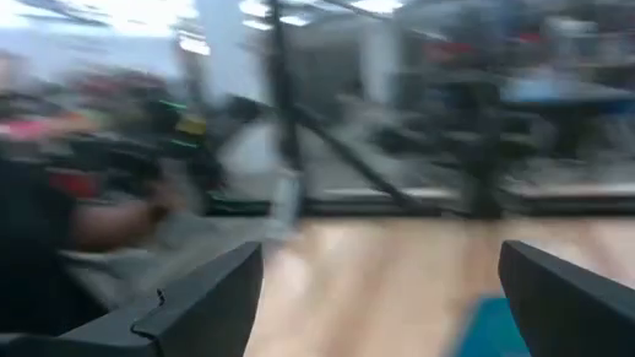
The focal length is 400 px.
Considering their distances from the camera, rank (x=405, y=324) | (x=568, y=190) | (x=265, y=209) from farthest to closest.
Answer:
1. (x=265, y=209)
2. (x=568, y=190)
3. (x=405, y=324)

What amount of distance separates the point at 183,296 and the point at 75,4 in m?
3.18

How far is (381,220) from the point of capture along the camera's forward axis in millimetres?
770

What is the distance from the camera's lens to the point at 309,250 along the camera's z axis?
2.285ft

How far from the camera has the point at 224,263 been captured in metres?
0.09

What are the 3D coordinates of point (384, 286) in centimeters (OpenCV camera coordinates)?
(9.4, 15.0, 54.6)

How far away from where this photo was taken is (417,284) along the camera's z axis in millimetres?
535

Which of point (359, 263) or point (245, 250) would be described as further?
point (359, 263)

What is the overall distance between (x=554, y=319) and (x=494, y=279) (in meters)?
0.49

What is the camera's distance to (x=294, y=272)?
0.63 meters

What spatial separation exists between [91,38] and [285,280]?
2.72m

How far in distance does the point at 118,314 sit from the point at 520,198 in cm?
75.9

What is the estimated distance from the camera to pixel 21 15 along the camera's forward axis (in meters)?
2.57

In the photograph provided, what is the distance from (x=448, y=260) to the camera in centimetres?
58.3

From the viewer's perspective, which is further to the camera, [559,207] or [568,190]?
[568,190]

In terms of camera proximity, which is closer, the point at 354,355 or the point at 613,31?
the point at 354,355

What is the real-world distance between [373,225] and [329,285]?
217 mm

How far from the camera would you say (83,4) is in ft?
8.69

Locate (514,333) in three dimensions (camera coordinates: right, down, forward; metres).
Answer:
(0.188, 0.148, 0.363)

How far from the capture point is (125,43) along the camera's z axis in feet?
8.92

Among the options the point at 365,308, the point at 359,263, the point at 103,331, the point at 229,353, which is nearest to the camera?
the point at 103,331

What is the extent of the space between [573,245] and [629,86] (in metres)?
2.20

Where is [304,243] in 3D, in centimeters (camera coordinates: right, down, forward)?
(-2.2, 11.9, 72.8)
